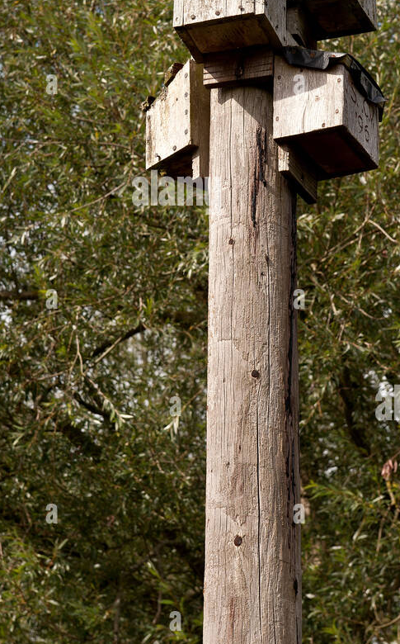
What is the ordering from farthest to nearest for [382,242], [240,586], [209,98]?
[382,242], [209,98], [240,586]

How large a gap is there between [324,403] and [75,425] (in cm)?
176

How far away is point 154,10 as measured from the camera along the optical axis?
17.6 m

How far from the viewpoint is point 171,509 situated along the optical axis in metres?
17.7

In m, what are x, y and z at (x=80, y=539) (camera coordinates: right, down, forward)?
(-0.87, 1.58, 17.70)

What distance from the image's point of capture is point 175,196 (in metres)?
16.0

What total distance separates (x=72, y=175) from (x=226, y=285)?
388 inches

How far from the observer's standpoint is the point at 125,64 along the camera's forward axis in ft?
56.0

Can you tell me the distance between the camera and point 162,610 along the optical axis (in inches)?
715

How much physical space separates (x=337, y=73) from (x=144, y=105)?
154 cm

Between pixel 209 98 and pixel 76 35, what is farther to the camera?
pixel 76 35

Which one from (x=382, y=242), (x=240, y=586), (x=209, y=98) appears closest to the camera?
(x=240, y=586)

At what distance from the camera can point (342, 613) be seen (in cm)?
1564

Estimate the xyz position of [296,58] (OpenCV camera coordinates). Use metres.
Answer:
(0.32, -0.87, 8.00)

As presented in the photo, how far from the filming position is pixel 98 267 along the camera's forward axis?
17179mm

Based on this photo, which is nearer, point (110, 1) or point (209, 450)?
point (209, 450)

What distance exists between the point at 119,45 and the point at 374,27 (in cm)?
871

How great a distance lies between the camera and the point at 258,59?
815 cm

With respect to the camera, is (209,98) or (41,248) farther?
(41,248)

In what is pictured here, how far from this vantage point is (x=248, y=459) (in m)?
7.32

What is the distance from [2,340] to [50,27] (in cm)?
285

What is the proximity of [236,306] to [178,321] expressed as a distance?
1048 centimetres

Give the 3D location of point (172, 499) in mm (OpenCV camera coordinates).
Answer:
(-197, 1278, 17606)
